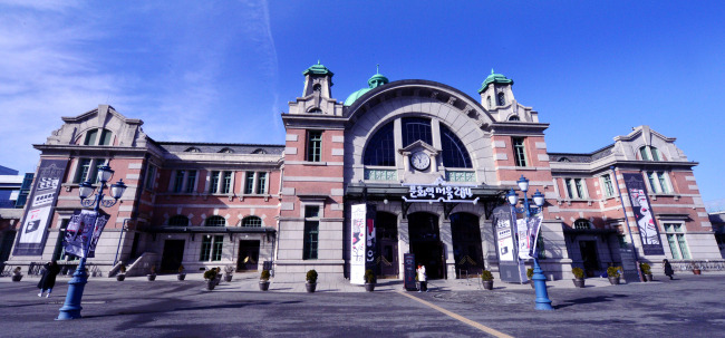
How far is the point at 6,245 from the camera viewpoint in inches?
1030

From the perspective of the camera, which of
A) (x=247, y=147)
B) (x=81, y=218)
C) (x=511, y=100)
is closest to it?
(x=81, y=218)

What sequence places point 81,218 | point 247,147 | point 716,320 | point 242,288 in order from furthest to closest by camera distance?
point 247,147, point 242,288, point 81,218, point 716,320

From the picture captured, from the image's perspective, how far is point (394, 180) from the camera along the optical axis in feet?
68.0

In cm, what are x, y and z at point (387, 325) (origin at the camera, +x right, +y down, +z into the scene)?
(67, 417, 803)

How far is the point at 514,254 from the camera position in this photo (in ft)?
58.4

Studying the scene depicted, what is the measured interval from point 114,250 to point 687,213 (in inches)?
1881

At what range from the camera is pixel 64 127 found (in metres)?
24.6

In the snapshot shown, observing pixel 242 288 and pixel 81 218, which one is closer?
pixel 81 218

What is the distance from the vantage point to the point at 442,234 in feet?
65.2

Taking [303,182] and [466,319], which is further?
[303,182]

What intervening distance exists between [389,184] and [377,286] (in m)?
6.33

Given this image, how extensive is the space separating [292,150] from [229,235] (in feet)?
38.2

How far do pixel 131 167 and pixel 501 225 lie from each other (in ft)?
92.6

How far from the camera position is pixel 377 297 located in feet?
44.8

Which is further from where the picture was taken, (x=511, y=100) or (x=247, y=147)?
(x=247, y=147)

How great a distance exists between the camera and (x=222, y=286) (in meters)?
17.7

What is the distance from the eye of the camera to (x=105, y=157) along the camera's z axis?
24.4m

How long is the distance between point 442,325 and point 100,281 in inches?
871

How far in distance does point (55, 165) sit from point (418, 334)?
30.8 m

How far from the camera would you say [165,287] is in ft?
55.9

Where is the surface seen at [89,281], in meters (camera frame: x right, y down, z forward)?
(-17.23, 7.12, 19.02)

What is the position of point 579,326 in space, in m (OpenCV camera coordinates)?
(5.65, 4.10, 7.84)
